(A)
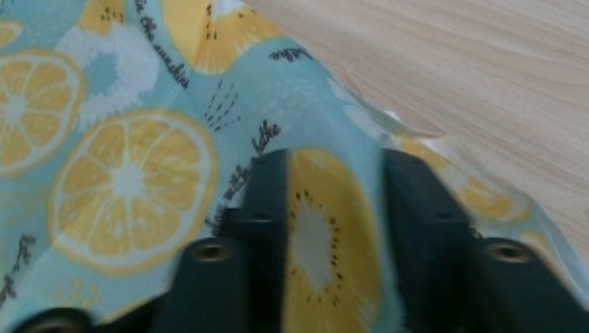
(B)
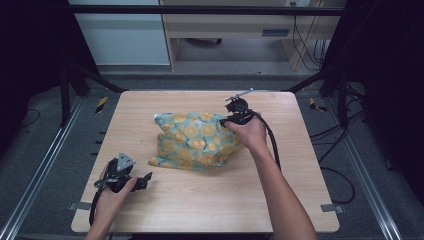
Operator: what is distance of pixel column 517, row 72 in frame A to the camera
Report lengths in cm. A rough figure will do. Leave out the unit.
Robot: 25
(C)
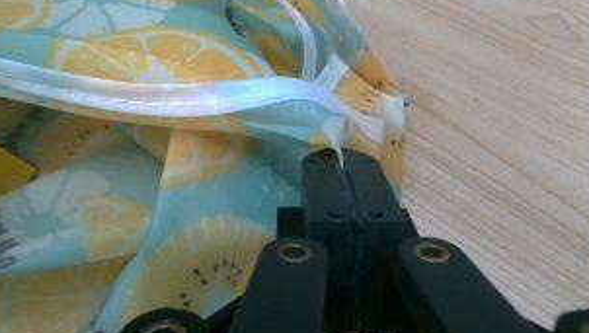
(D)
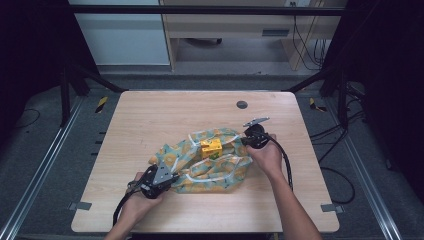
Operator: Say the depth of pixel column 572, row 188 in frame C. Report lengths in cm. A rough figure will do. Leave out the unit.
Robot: 14
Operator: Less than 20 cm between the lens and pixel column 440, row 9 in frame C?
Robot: yes
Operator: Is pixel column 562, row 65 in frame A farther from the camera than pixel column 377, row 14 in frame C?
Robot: yes
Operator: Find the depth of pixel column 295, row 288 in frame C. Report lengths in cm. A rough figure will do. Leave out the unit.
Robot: 6
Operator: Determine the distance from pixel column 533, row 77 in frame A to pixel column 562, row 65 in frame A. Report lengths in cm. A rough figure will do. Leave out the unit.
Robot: 2
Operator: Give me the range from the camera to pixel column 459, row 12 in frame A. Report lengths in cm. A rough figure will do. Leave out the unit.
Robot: 27
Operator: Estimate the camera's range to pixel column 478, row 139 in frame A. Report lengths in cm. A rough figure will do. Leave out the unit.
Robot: 24
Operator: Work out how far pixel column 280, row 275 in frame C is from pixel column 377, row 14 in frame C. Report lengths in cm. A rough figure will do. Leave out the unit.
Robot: 13
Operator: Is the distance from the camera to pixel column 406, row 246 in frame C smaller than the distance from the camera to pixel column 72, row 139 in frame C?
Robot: yes
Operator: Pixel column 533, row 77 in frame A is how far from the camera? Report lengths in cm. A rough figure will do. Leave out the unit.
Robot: 25
